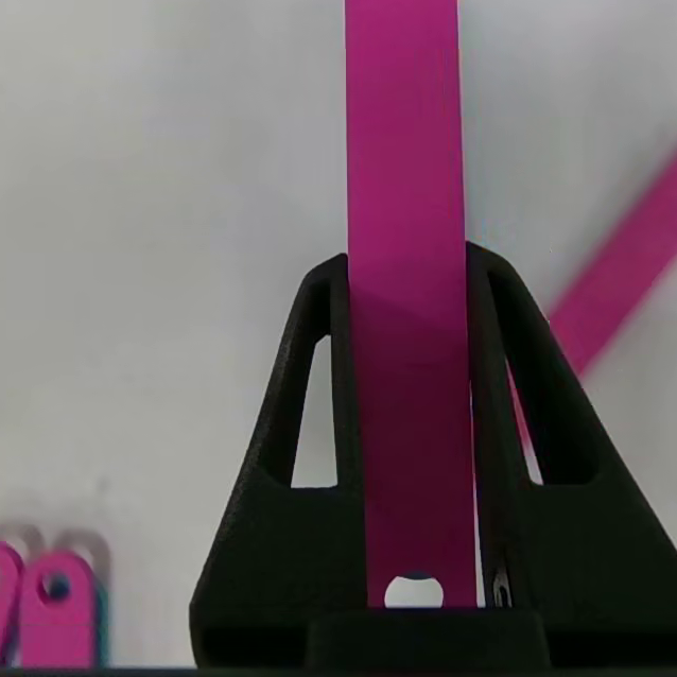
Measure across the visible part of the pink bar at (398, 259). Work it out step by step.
Real span ≈ 2.0 cm
Opposite edges: (348, 262), (466, 257)
Span in pixels = √((466 − 348)² + (262 − 257)²) = 118 px
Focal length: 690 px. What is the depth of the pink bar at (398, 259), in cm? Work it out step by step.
Distance = focal length × real span / span in pixels = 690 × 2.0 / 118 = 11.7 cm
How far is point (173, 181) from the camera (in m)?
0.21
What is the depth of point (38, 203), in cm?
21.3
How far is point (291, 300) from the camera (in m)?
0.20
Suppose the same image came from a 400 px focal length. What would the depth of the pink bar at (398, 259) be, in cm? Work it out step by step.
Distance = focal length × real span / span in pixels = 400 × 2.0 / 118 = 6.8 cm
